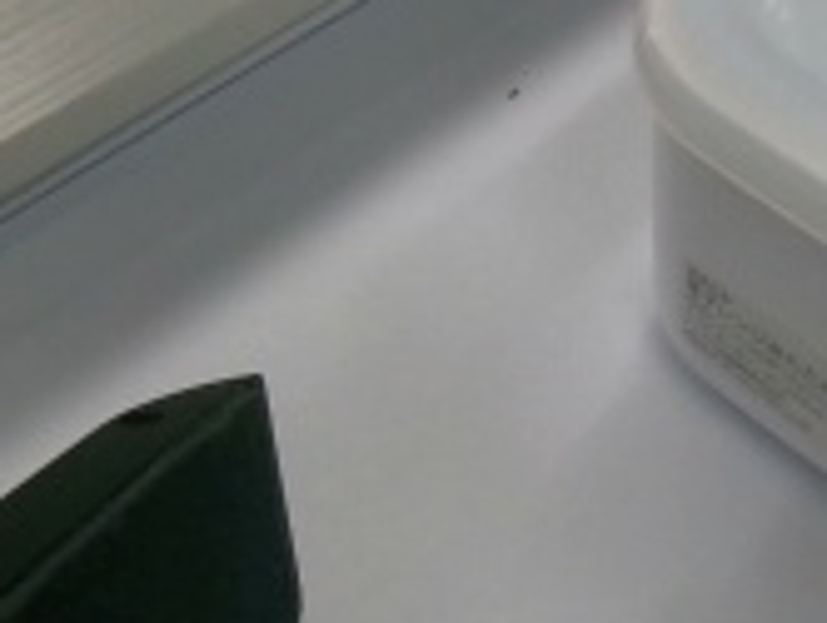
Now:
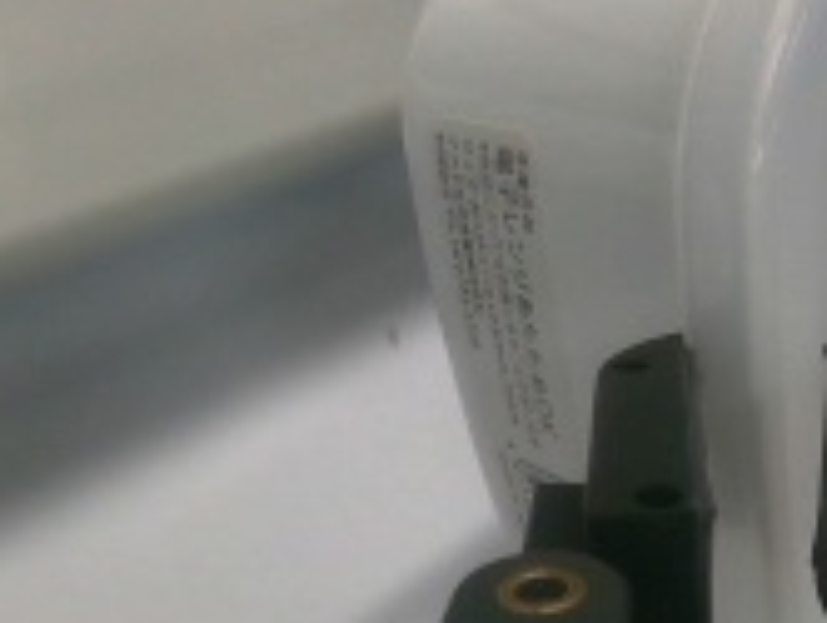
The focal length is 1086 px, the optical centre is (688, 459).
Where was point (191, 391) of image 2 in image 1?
[333, 168]
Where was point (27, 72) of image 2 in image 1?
out of view
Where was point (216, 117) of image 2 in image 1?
out of view
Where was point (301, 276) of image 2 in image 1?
[413, 55]
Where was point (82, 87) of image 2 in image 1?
out of view
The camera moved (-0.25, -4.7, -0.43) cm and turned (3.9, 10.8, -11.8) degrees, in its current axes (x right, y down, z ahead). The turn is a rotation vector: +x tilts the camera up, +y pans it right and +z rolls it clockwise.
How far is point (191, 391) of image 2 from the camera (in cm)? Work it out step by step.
Same point in image 1: (333, 168)
Lens distortion: small
Without the rotation = (333, 168) rotated by (-3.9, -10.8, 11.8) degrees = (166, 134)
Disparity in y = 134 - 391 = -257 px
Pixels from centre = 134 - 459 = -325 px
Depth = (focal length * move down - pixels from centre * move ahead) / disparity = (1086 * (-4.7) - (-325) * (-0.43)) / (-257) = (-5104.2 - 139.75) / (-257) = -5243.95 / (-257) = 20.4 cm
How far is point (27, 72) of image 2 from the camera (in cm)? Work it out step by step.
Same point in image 1: out of view, so can't triangulate
Depth by eye: about 21.5 cm
